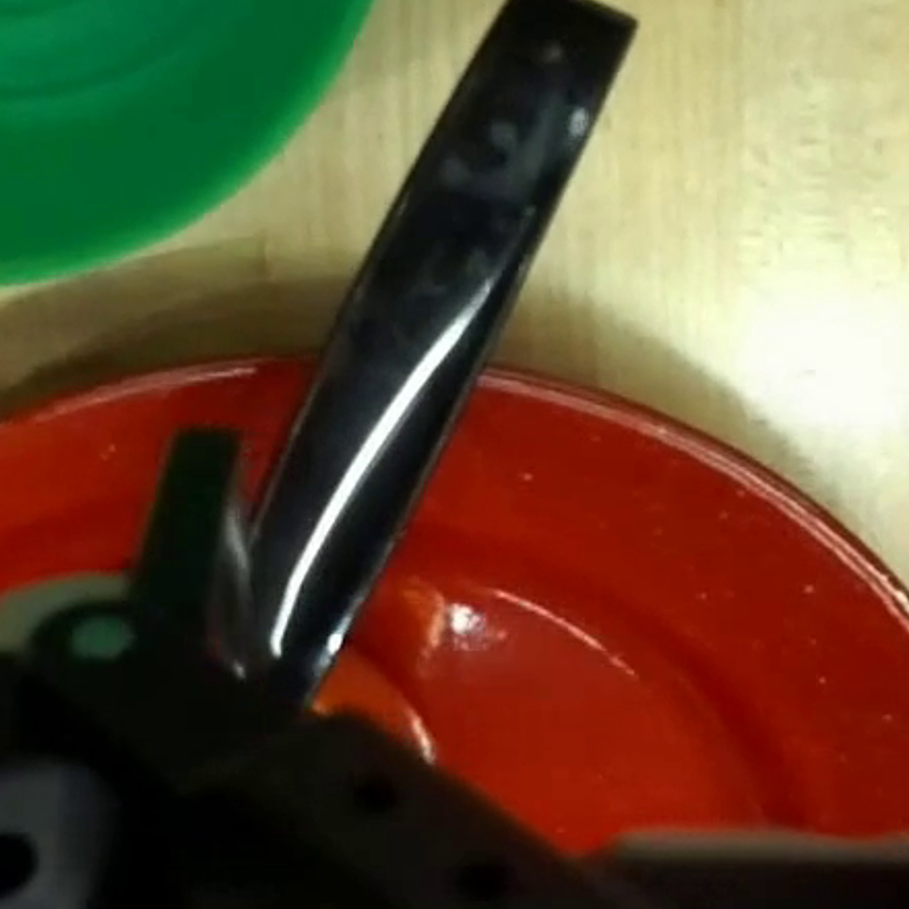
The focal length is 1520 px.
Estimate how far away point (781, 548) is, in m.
0.26
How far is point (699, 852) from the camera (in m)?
0.09
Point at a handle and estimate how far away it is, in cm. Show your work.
Location: (443, 277)
Edge pixels: (344, 303), (482, 368)
Size in the image = √((482 - 344)² + (368 - 303)²) = 153 px
Physical size ≈ 2.0 cm
Distance = focal length · physical size / size in the image = 1520 · 2.0 / 153 = 19.9 cm
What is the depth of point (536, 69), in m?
0.18
